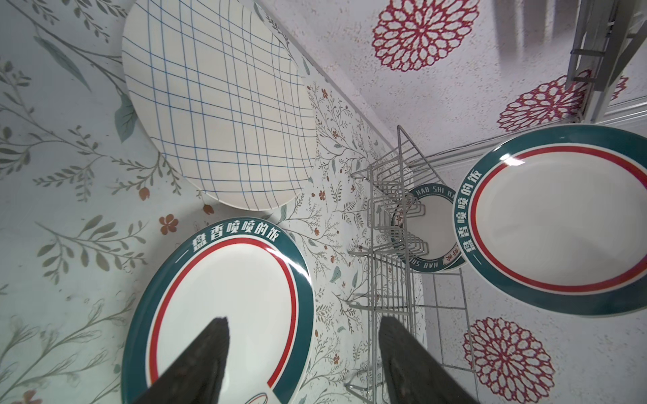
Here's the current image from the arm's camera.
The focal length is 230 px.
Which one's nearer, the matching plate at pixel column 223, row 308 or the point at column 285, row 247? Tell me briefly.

The matching plate at pixel column 223, row 308.

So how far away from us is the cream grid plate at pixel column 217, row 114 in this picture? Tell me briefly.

24.8 cm from the camera.

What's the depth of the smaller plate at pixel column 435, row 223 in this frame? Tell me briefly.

I'd say 48.1 cm.

